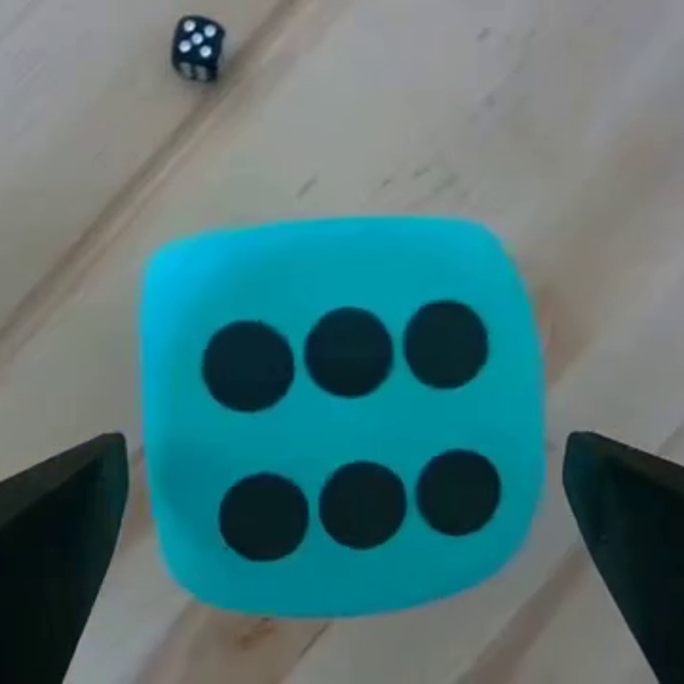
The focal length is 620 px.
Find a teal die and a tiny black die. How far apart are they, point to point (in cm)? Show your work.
Teal die: at (339, 441), depth: about 11.6 cm
Tiny black die: at (194, 44), depth: about 17.4 cm
Offset in the image plane: about 11.0 cm
Depth offset = 17.4 - 11.6 = 5.8 cm
Distance = sqrt(offset in the image plane^2 + depth offset^2) = sqrt(11.0^2 + 5.8^2) = 12.4 cm
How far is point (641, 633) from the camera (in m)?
0.088
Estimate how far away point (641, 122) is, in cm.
20.0
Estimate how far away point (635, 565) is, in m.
0.088
